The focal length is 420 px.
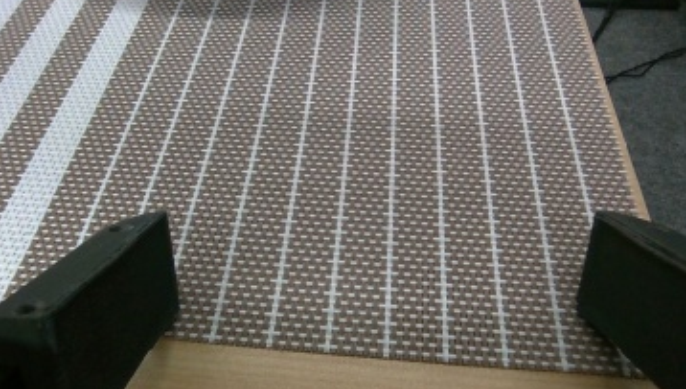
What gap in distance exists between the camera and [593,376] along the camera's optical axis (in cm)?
8.7

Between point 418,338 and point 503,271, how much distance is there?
27 mm

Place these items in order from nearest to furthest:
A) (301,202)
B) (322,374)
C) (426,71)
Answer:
(322,374), (301,202), (426,71)

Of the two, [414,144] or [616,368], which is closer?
[616,368]

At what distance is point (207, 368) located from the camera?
0.088 m

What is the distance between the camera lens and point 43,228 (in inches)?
4.16

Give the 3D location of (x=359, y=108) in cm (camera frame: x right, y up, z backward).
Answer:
(0.5, 2.6, -12.5)

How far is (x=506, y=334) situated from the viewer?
92 mm

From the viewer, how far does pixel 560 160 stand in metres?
0.116

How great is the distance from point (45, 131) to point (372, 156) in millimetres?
96

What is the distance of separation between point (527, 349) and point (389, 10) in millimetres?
117

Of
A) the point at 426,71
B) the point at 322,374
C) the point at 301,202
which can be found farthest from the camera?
the point at 426,71

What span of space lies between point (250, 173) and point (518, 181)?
73 mm

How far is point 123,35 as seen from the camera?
143 mm

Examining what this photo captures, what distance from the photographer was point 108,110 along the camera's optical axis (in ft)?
0.412

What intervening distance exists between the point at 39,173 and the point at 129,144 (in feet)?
0.081

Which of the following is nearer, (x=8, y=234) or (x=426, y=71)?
(x=8, y=234)

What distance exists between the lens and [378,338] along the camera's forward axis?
0.092 meters

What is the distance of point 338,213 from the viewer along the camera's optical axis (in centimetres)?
10.7

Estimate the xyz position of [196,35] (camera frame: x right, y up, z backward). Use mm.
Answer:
(-50, 54, -142)

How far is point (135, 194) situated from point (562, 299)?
0.361 feet

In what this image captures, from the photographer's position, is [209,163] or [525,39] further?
[525,39]

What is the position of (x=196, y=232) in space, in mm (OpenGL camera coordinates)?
(-37, -10, -105)
